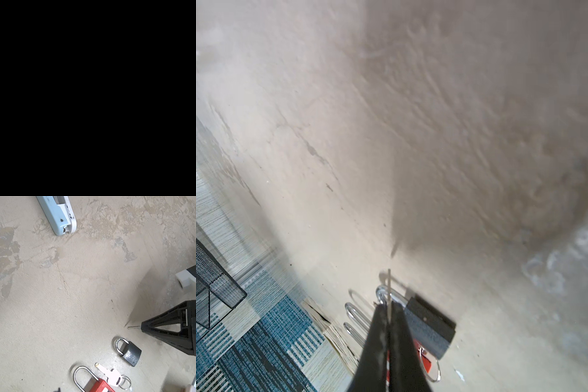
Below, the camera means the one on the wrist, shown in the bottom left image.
Operator: Across, is the black padlock seen at 131,355 bigger than 1 cm?
Robot: Yes
Operator: So how far away from us is the black padlock seen at 131,355 in this picture (cm)?
Robot: 29.0 cm
